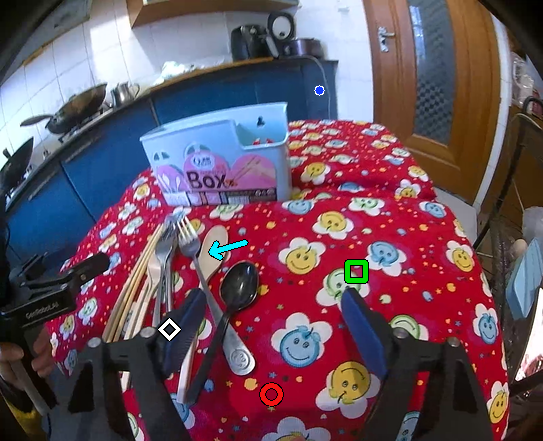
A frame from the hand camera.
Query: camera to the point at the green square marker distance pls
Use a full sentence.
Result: The point at the green square marker is at a depth of 155mm.
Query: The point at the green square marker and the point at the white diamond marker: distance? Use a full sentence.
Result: The estimated distance from the point at the white diamond marker to the point at the green square marker is 138mm.
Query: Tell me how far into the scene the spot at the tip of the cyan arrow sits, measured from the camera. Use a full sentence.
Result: The distance from the camera to the spot at the tip of the cyan arrow is 194mm.
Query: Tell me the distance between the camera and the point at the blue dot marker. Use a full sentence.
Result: The point at the blue dot marker is at a depth of 1072mm.
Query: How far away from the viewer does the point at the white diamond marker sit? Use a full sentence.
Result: The camera sees the point at the white diamond marker at a depth of 70mm.
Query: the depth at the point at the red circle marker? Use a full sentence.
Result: The estimated depth of the point at the red circle marker from the camera is 102mm.
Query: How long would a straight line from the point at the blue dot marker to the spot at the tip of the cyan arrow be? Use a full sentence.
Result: Going straight from the point at the blue dot marker to the spot at the tip of the cyan arrow covers 1342mm.
